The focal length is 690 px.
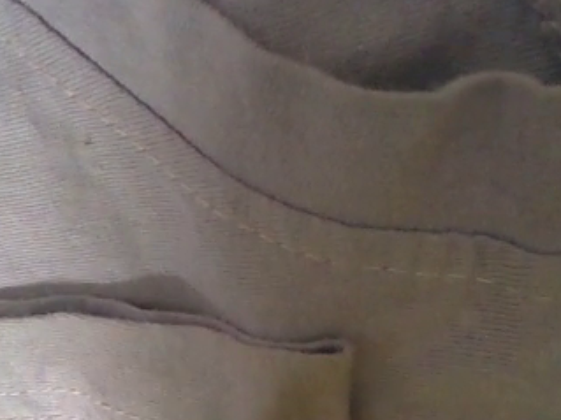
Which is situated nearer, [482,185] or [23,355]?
[482,185]

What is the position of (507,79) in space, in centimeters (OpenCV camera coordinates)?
(2.4, -1.4, 7.9)

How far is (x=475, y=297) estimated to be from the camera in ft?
0.290

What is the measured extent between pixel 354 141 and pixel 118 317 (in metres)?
0.048

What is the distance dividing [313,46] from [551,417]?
0.059 m

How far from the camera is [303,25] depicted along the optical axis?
3.48 inches

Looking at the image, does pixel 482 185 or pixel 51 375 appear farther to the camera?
pixel 51 375

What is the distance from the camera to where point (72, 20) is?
0.311 feet

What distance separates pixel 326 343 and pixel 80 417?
0.151 feet

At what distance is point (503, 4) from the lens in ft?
0.273

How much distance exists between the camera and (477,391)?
0.307ft

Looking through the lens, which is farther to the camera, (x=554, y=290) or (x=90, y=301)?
(x=90, y=301)

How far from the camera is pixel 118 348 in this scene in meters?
0.104

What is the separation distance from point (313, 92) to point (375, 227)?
1.8 cm

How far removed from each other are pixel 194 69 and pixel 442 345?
0.049 meters

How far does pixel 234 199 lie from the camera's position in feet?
0.309

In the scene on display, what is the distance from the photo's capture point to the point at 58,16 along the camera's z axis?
3.74 inches

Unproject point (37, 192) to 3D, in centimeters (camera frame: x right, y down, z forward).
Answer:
(-3.8, -0.3, 10.5)

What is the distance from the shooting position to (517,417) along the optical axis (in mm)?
95

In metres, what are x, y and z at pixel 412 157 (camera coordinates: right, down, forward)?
(0.015, -0.006, 0.083)
